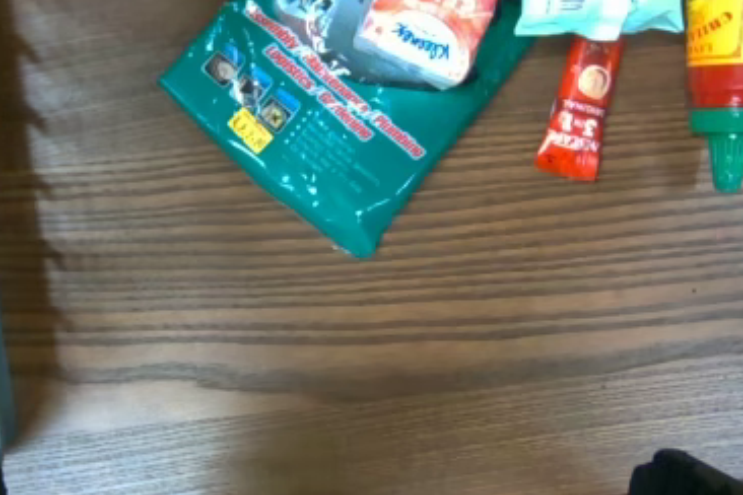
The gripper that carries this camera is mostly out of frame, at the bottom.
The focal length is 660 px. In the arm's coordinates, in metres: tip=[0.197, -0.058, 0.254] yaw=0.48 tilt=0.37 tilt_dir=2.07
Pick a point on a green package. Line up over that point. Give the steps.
Green package: pixel (348, 65)
Spot straight below the gripper: (330, 271)
Offset right in the picture: about 0.008 m
Offset up in the picture: about 0.106 m
Picture right, in the arm's axes = (cos(yaw), sin(yaw)) = (cos(0.48), sin(0.48)) = (0.887, 0.462)
Picture up, in the arm's axes = (-sin(yaw), cos(yaw)) = (-0.462, 0.887)
Move = offset right * picture right + offset up * picture up = 0.008 * (0.887, 0.462) + 0.106 * (-0.462, 0.887) = (-0.042, 0.098) m
Goal = tip + move = (0.197, -0.058) + (-0.042, 0.098) = (0.155, 0.040) m
Distance to move = sqrt((-0.042)^2 + 0.098^2) = 0.107 m
Lined up to begin with (within 0.02 m)? 0.107 >= 0.02, so no
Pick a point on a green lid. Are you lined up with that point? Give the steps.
Green lid: pixel (729, 126)
Spot straight below the gripper: (330, 271)
Offset right in the picture: about 0.196 m
Offset up in the picture: about 0.078 m
Picture right, in the arm's axes = (cos(yaw), sin(yaw)) = (cos(0.48), sin(0.48)) = (0.887, 0.462)
Picture up, in the arm's axes = (-sin(yaw), cos(yaw)) = (-0.462, 0.887)
Move = offset right * picture right + offset up * picture up = 0.196 * (0.887, 0.462) + 0.078 * (-0.462, 0.887) = (0.138, 0.160) m
Goal = tip + move = (0.197, -0.058) + (0.138, 0.160) = (0.335, 0.102) m
Distance to move = sqrt(0.138^2 + 0.160^2) = 0.211 m
Lined up (within 0.02 m)? 0.211 >= 0.02, so no
